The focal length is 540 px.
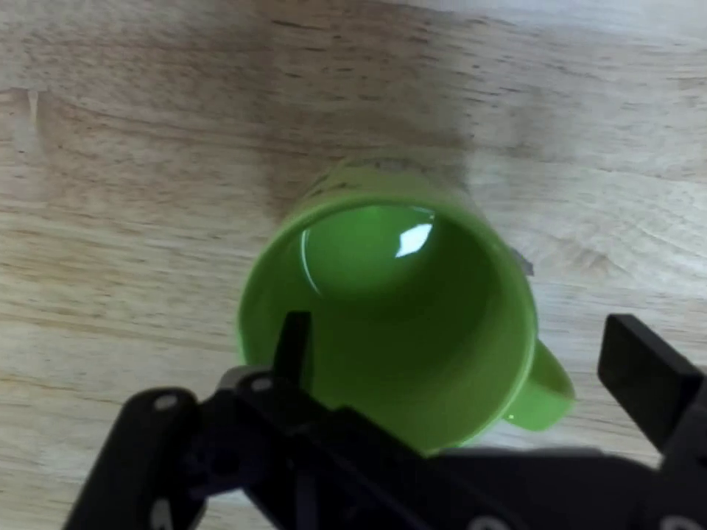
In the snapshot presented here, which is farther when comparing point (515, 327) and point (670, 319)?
point (670, 319)

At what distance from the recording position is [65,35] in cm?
22.1

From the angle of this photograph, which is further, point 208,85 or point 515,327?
point 208,85

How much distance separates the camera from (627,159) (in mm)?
226

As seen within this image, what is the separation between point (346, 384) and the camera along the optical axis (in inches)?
7.72

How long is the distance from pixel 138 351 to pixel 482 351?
17.4cm

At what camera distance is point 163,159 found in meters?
0.23

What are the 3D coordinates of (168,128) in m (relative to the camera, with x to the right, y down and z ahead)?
(-0.079, -0.058, 0.231)

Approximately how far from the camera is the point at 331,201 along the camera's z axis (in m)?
0.14

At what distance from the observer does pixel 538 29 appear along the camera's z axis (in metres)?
0.21

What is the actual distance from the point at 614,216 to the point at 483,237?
4.85 inches

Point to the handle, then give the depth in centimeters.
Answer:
(540, 391), 18.0 centimeters

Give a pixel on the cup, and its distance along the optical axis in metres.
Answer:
(393, 294), 0.243 metres

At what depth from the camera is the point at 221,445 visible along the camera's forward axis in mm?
111

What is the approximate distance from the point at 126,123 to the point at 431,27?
0.13m

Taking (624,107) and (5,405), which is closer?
(624,107)

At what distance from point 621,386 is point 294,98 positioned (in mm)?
161

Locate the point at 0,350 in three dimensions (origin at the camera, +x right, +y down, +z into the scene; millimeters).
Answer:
(-176, 42, 271)

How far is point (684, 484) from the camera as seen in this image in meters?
0.08
